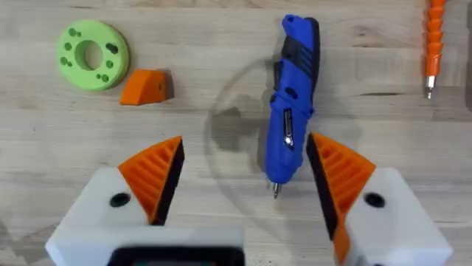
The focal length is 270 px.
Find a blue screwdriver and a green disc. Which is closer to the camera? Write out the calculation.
Blue screwdriver: at (291, 97), depth ≈ 31.9 cm
Green disc: at (92, 55), depth ≈ 36.3 cm
Compare the depths: 31.9 < 36.3
Answer: blue screwdriver
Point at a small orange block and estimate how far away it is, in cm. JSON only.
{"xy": [145, 86], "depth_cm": 29.6}
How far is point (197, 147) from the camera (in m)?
0.38
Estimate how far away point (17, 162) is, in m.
0.39
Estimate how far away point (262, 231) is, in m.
0.39
